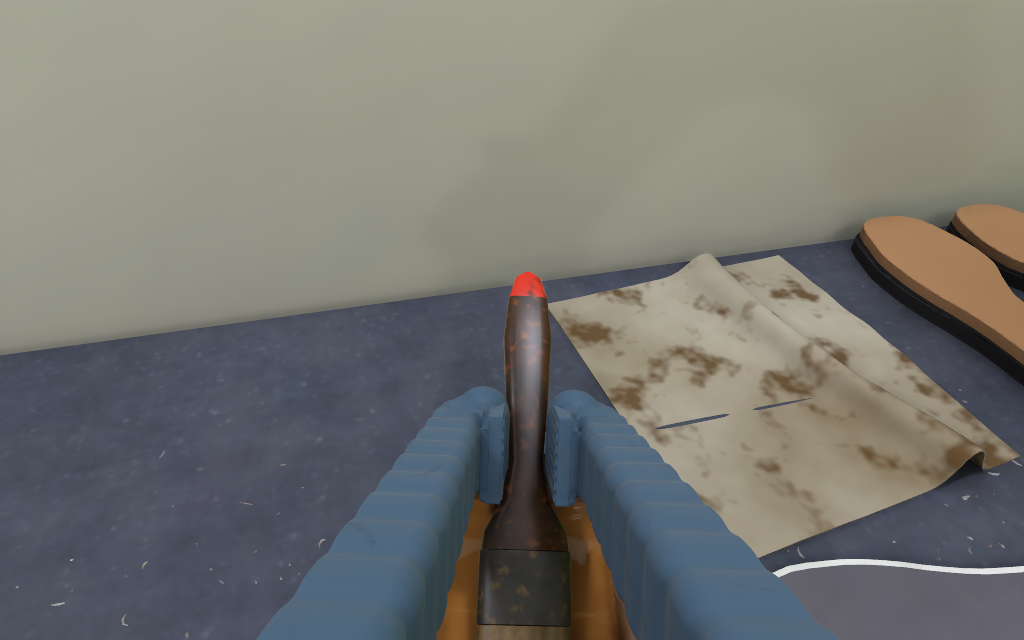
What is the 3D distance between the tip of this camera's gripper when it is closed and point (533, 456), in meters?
0.008

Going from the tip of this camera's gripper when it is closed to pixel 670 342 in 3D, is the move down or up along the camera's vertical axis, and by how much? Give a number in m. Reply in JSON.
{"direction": "up", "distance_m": 0.041}

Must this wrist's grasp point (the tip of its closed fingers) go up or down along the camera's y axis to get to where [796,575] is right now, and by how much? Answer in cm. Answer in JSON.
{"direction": "down", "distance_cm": 7.2}

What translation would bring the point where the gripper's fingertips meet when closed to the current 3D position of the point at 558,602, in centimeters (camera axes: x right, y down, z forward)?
(1.3, 6.4, -2.5)

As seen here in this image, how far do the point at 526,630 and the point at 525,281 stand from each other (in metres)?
0.17

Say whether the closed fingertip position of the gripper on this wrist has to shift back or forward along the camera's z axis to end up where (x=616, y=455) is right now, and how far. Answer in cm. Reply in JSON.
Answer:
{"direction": "back", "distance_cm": 8.3}

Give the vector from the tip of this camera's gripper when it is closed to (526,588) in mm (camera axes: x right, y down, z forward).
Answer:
(-1, 58, -24)

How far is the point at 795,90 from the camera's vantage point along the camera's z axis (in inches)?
19.82

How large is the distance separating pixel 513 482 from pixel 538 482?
0.038 feet

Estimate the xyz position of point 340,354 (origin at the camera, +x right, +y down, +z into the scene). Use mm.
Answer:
(-122, 25, 455)

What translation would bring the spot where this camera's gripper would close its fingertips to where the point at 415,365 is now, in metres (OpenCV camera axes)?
(-0.075, -0.025, 0.150)

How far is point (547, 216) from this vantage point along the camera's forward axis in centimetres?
51.6

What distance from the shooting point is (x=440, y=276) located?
1.724ft

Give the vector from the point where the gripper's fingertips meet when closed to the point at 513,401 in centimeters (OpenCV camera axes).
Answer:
(-0.7, -1.7, 1.4)

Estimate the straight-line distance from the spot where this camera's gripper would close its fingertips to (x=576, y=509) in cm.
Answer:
6.3

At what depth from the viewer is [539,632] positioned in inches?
10.53

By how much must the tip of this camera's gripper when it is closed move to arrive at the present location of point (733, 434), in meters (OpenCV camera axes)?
(0.133, 0.015, 0.106)

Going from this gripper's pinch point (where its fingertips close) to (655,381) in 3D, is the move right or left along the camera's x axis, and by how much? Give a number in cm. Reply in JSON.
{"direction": "right", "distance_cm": 9.2}

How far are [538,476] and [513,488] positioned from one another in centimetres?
1.3

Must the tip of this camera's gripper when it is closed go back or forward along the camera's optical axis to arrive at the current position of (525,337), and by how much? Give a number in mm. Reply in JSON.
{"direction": "forward", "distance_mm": 30}
